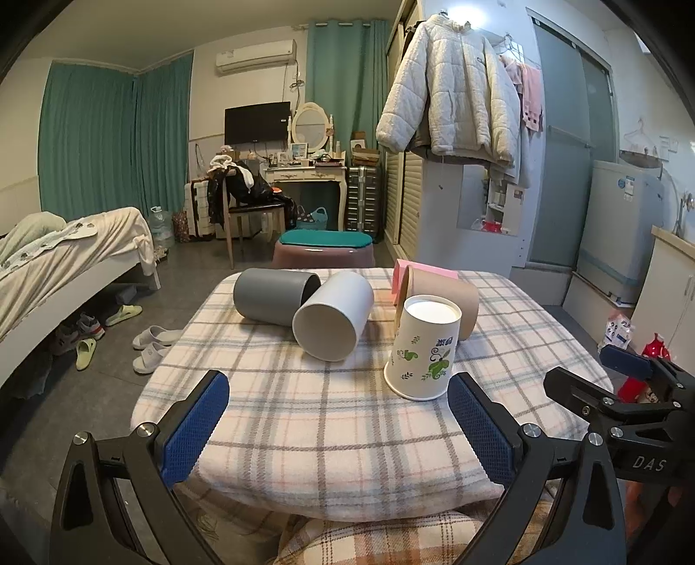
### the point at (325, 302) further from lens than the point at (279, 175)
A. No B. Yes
A

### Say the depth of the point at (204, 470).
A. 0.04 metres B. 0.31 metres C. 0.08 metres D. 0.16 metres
D

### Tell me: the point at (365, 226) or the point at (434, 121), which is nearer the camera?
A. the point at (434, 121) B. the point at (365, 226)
A

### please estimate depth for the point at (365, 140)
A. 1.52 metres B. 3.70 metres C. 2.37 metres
C

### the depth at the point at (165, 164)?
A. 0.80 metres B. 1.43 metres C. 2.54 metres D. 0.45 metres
C

